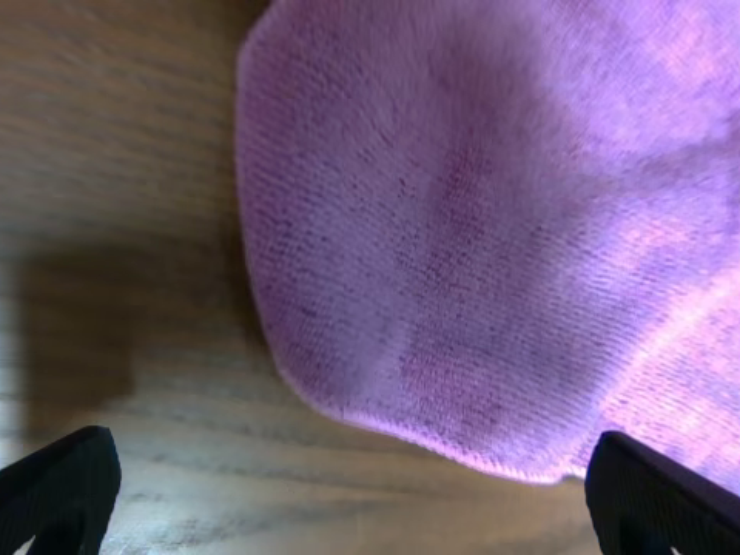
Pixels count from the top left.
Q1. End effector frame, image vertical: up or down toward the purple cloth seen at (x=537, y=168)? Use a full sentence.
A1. In the wrist camera frame, the gripper points at the purple cloth by going up.

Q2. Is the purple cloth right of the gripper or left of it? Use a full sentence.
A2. Relative to my fingers, the purple cloth is on my right.

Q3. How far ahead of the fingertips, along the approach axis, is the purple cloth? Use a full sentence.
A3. Projected onto the approach axis, the distance from the fingertips to the purple cloth comes to 66 millimetres.

